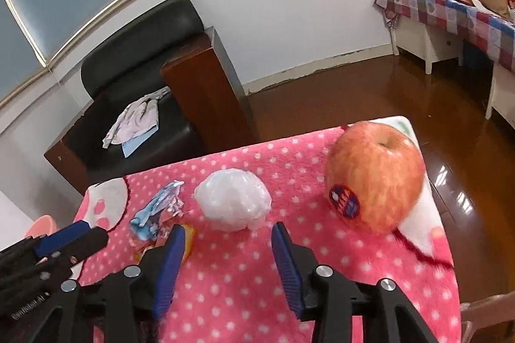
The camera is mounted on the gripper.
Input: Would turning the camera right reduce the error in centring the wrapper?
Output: No
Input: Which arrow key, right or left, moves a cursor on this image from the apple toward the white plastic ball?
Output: Left
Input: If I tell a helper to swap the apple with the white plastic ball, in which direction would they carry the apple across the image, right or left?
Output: Left
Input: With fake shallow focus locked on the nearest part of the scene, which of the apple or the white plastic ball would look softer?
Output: The white plastic ball
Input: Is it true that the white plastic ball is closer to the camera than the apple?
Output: No
